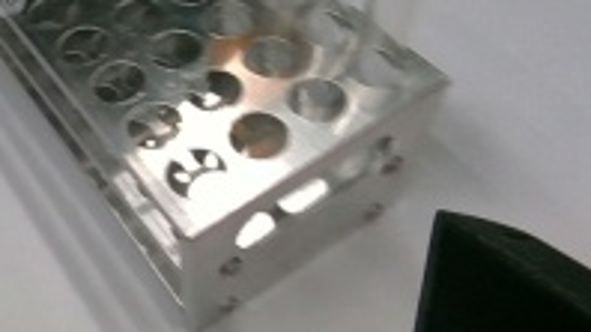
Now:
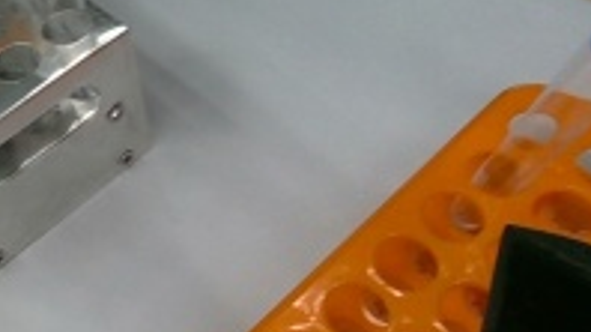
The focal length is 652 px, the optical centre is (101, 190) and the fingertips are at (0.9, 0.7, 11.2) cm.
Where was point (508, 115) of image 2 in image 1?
out of view
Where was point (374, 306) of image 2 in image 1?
out of view
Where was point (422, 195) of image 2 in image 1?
out of view
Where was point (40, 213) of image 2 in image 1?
[281, 264]
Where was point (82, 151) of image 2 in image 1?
[346, 202]
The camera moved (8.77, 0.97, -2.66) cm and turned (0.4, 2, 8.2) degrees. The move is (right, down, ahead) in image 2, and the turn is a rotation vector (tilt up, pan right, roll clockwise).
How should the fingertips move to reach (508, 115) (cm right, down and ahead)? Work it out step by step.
Match in image 1: out of view, so can't triangulate
Depth by eye ~ 21.7 cm
Right of the camera ~ 13.7 cm
Down from the camera ~ -2.5 cm
From the fingertips = (right, down, depth) - fingertips = (13.7, -2.5, 21.7) - (0.9, 0.7, 11.2) = (12.8, -3.2, 10.5) cm
If I closed now, would that point be between the fingertips? no
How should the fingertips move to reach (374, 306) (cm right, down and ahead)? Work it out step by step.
Match in image 1: out of view, so can't triangulate
Depth by eye ~ 19.3 cm
Right of the camera = (x - centre x) * depth / focal length = (374 - 101) * 19.3 / 652 = 8.1 cm
Down from the camera = (y - centre y) * depth / focal length = (306 - 190) * 19.3 / 652 = 3.4 cm
From the fingertips = (right, down, depth) - fingertips = (8.1, 3.4, 19.3) - (0.9, 0.7, 11.2) = (7.2, 2.7, 8.1) cm
If I closed now, would that point be between the fingertips? no
